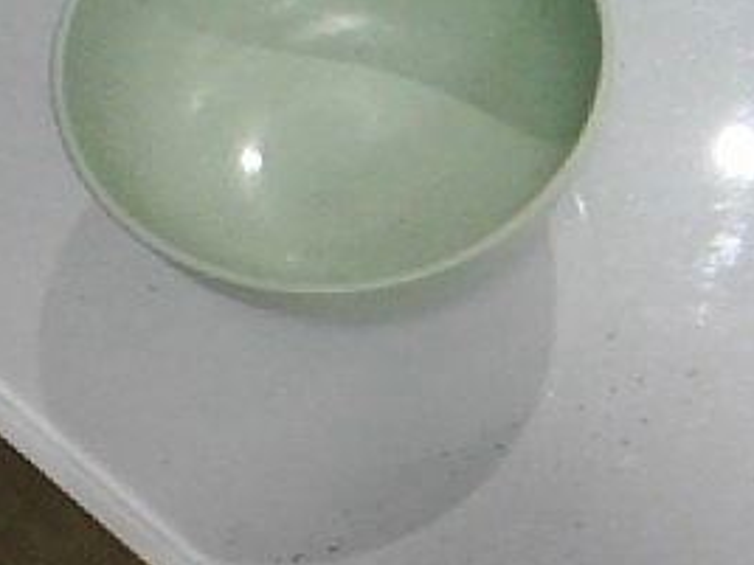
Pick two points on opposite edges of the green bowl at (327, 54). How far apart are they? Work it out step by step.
True span ≈ 13.0 cm
Edges: (54, 64), (600, 64)
Span in pixels = 600 - 54 = 546 px
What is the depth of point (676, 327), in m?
0.367
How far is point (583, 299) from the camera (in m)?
0.370
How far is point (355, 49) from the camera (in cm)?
39.9
